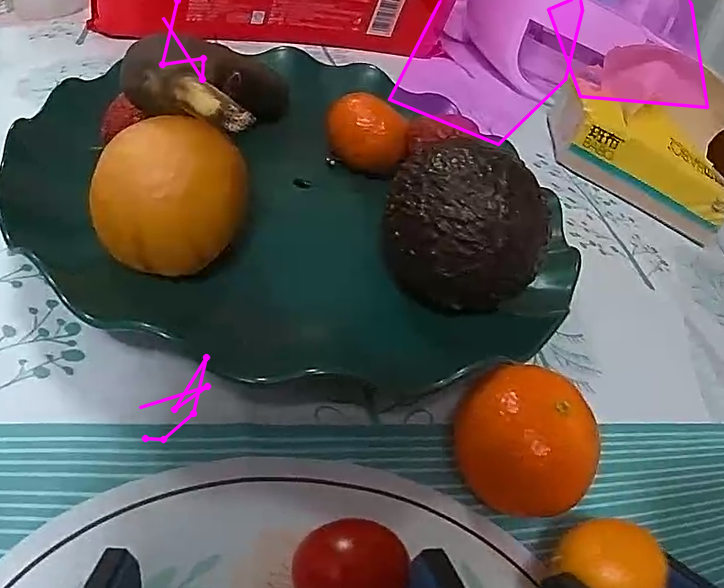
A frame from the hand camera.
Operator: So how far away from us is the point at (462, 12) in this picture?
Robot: Relative to the camera, the point at (462, 12) sits at a depth of 54.8 cm.
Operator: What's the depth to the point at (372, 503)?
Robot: The range from the camera to the point at (372, 503) is 14.6 cm.
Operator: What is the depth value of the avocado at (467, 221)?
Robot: The depth at the avocado at (467, 221) is 17.4 cm.
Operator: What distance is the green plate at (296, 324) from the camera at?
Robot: The green plate at (296, 324) lies at roughly 17.8 cm from the camera.
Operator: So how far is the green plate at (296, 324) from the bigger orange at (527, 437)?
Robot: The estimated distance from the bigger orange at (527, 437) to the green plate at (296, 324) is 8.1 cm.
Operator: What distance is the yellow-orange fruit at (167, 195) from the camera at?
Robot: The estimated depth of the yellow-orange fruit at (167, 195) from the camera is 15.5 cm.
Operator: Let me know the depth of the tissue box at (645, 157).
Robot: Relative to the camera, the tissue box at (645, 157) sits at a depth of 34.4 cm.
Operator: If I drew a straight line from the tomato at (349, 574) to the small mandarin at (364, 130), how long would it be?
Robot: As the crow flies, the tomato at (349, 574) to the small mandarin at (364, 130) is 18.6 cm.
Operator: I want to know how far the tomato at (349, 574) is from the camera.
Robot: From where the picture was taken, the tomato at (349, 574) is about 10.8 cm away.
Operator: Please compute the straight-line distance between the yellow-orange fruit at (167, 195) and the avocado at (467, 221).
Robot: The Euclidean distance from the yellow-orange fruit at (167, 195) to the avocado at (467, 221) measures 9.1 cm.
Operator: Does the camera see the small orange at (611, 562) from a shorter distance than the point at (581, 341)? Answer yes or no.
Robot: Yes
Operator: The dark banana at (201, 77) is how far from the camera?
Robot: From the viewpoint of this photo, the dark banana at (201, 77) is 16.5 cm away.
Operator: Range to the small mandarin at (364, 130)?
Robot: The distance from the camera to the small mandarin at (364, 130) is 23.9 cm.
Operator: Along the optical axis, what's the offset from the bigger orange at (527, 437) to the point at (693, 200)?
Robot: The point at (693, 200) is farther from the camera than the bigger orange at (527, 437) by 21.0 cm.
